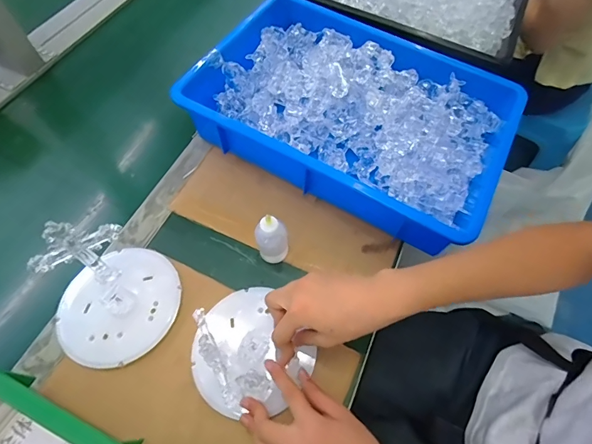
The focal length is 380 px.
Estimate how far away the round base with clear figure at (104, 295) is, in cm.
39.1
